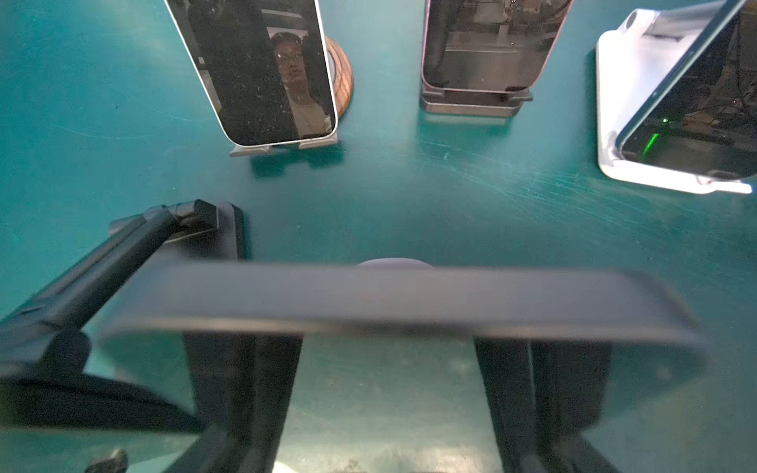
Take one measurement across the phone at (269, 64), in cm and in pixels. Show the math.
Real size ≈ 7.2 cm
Edge pixels: (198, 76), (326, 55)
Size in the image = √((326 - 198)² + (76 - 55)²) = 130 px
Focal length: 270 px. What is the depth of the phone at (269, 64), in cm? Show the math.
Distance from the camera = focal length · real size / size in the image = 270 · 7.2 / 130 = 15.0 cm
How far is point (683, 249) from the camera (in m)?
0.157
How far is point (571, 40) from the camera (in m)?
0.206
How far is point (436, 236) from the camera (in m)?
0.166
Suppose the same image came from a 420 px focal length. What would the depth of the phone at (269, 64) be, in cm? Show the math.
Distance from the camera = focal length · real size / size in the image = 420 · 7.2 / 130 = 23.3 cm
